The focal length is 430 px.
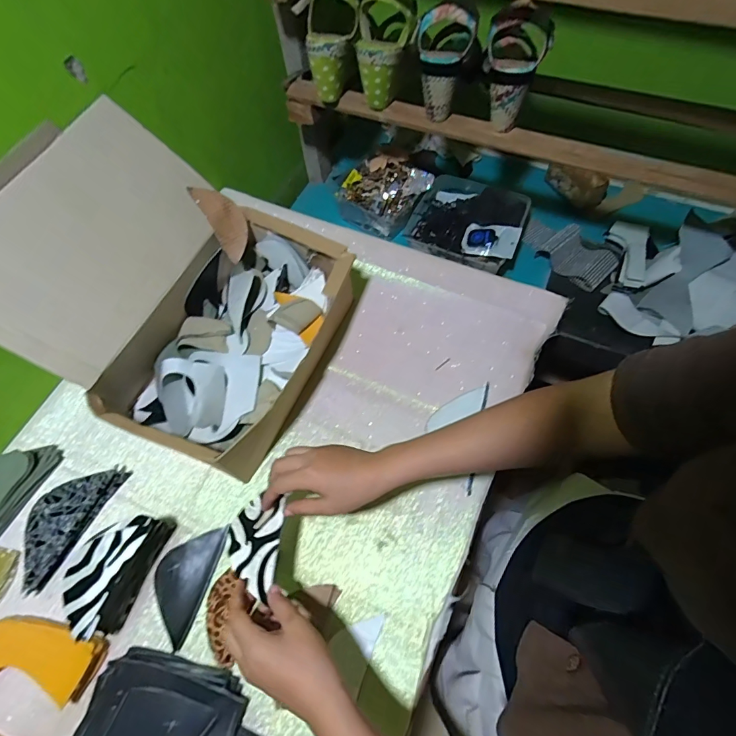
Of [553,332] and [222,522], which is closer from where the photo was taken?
[222,522]

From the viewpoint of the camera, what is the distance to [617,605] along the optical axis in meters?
0.26

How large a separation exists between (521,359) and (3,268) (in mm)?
634

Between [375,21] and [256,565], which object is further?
[375,21]

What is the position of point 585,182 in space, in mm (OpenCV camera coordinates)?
(426, -363, 839)

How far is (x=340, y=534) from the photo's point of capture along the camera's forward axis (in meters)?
0.52

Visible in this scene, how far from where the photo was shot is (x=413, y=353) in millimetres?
622

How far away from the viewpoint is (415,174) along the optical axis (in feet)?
2.75

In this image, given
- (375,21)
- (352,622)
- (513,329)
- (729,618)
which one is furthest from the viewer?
(375,21)

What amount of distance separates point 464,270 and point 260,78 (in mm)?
517

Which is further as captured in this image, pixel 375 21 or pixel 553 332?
pixel 375 21

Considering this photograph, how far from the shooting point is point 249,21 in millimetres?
696

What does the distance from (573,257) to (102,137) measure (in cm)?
74.9

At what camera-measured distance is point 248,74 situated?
2.495 ft

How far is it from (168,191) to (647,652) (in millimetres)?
646

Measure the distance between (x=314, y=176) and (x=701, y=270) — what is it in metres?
0.75

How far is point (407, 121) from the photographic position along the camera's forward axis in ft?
2.24

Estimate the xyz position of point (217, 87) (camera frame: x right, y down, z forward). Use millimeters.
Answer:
(-266, -494, 756)

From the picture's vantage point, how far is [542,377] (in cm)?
111.8

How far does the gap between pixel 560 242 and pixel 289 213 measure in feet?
1.62

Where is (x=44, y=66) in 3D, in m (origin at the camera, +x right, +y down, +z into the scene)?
(-0.346, -0.323, 0.459)

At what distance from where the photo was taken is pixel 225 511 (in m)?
0.54

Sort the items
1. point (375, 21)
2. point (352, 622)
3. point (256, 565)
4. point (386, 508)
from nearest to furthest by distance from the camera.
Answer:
point (256, 565) < point (352, 622) < point (386, 508) < point (375, 21)
